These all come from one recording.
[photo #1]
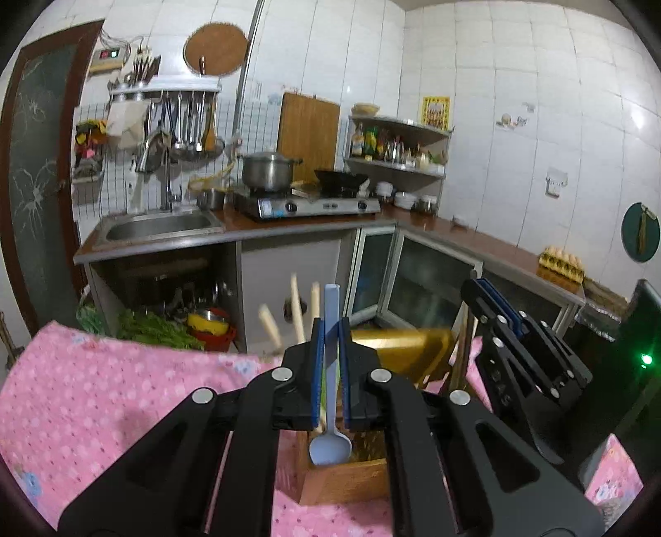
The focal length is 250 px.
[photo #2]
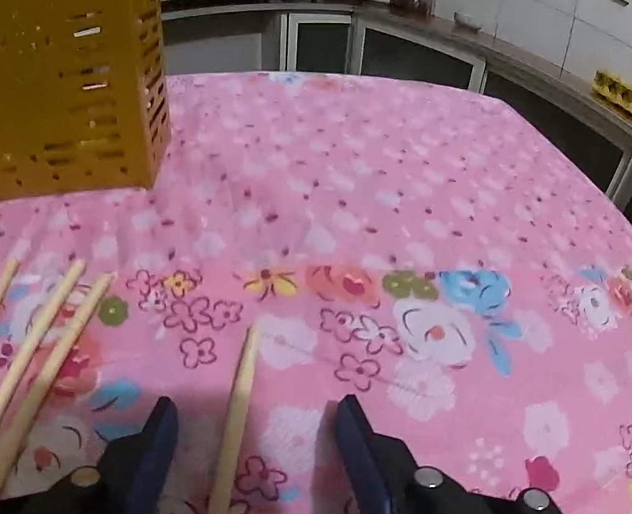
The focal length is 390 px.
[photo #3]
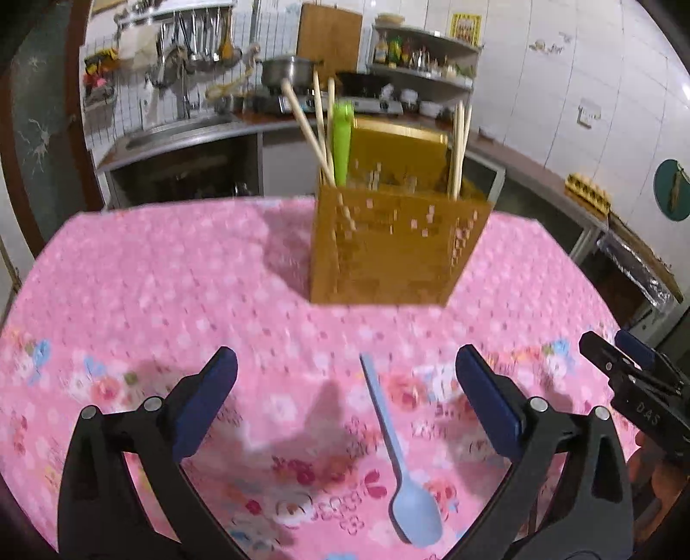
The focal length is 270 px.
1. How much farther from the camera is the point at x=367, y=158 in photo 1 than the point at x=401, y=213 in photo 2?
1.45 metres
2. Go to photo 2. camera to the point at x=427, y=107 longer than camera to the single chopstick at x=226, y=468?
Yes
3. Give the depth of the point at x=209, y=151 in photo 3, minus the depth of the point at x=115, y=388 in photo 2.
0.72 metres
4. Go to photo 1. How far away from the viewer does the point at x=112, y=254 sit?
0.59 metres
